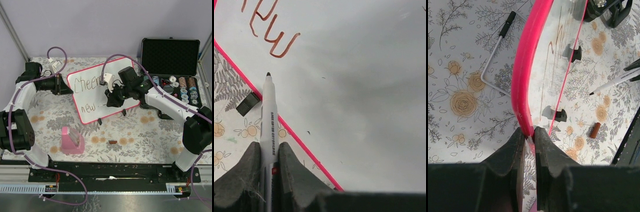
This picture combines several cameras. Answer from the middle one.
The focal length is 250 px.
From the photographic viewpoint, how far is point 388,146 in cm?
21.3

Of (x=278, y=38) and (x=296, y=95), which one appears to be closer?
(x=278, y=38)

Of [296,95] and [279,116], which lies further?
[279,116]

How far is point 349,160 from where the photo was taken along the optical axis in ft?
0.809

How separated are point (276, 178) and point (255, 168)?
14 mm

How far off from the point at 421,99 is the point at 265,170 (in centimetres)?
11.5

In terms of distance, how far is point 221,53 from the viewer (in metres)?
0.274

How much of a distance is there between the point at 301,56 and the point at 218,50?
117mm

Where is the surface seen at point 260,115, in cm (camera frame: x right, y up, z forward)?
(-7.2, -1.1, 29.6)

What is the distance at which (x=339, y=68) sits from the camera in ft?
0.648

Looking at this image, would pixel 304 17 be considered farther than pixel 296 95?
No

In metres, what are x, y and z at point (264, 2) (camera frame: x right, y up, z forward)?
(-0.046, 0.086, 0.205)

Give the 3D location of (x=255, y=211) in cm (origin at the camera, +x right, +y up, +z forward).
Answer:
(-2.4, -3.9, 8.8)

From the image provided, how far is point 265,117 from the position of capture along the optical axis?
0.463 ft

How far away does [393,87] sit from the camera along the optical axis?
0.182m

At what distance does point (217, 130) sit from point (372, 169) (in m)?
0.183

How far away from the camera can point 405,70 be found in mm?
172

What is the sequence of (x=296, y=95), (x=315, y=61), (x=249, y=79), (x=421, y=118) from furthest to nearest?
(x=249, y=79)
(x=296, y=95)
(x=315, y=61)
(x=421, y=118)

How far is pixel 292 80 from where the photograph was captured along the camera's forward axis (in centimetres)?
23.4

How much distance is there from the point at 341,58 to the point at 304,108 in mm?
72

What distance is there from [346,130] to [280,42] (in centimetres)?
9.6

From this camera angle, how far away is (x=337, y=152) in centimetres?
25.0

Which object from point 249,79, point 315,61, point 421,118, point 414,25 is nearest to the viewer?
point 414,25
